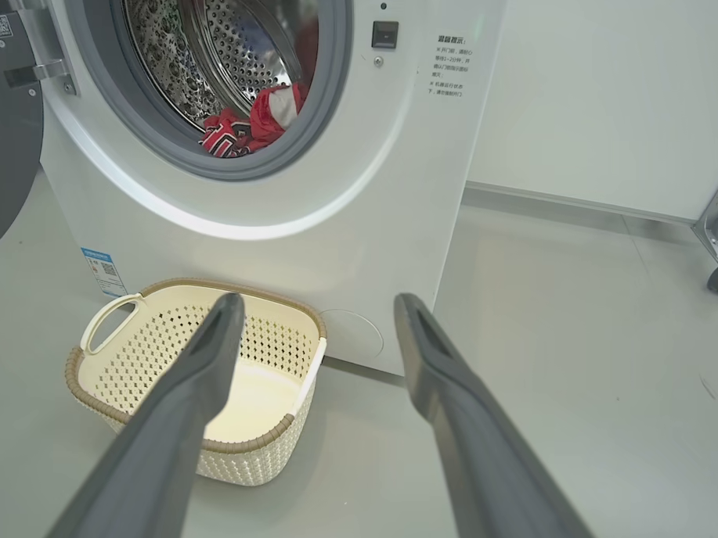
Is the distance from the camera to the spot at (261, 400) greater than the distance to the spot at (212, 500)?
Answer:
Yes
Which is at a greater distance from the camera, the spot at (187, 265) or the spot at (396, 531)?
Answer:
spot at (187, 265)
I'd like to know the distance between the spot at (187, 265) and the spot at (261, 400). In centimeters, please.
Answer:
21.9
Less than 20 centimeters between the lens and the spot at (418, 480)?
Answer:
No
Camera-wise, the spot at (413, 180) or the spot at (322, 375), which is closer?
Answer:
spot at (413, 180)
